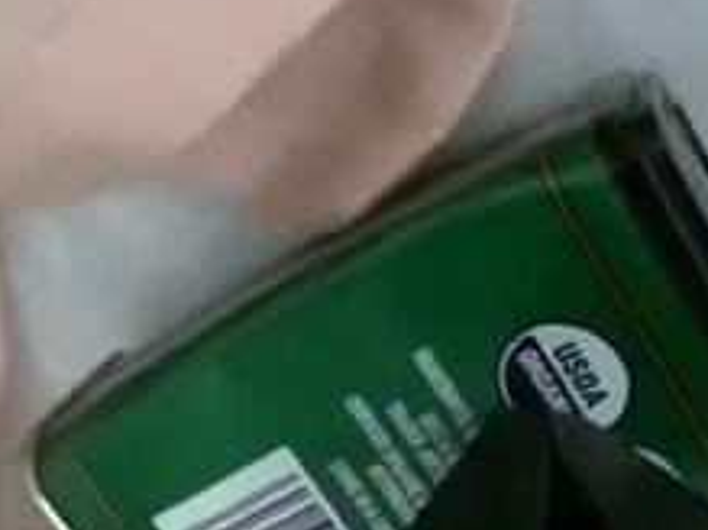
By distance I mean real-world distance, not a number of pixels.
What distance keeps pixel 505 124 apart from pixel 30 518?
99mm

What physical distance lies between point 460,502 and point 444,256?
3.7 cm

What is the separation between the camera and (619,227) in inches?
4.21

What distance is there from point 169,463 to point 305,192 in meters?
0.04

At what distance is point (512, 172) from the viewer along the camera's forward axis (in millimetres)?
109

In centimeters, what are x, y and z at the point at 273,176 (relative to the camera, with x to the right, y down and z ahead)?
(-0.9, -1.1, 13.0)

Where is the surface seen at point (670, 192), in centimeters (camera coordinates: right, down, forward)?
(3.3, -0.8, 10.6)

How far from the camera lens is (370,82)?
4.90 inches

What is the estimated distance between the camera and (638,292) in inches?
4.26

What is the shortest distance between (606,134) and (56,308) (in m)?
0.09

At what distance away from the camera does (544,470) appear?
0.09m

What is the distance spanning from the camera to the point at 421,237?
11.3 cm

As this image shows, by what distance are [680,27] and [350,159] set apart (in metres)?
0.04

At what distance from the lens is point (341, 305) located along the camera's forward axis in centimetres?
11.7

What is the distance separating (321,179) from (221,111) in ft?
0.12

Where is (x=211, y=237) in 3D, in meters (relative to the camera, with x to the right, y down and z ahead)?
(-0.019, -0.004, 0.144)

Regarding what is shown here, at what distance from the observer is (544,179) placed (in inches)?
4.24

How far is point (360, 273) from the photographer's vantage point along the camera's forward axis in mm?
115
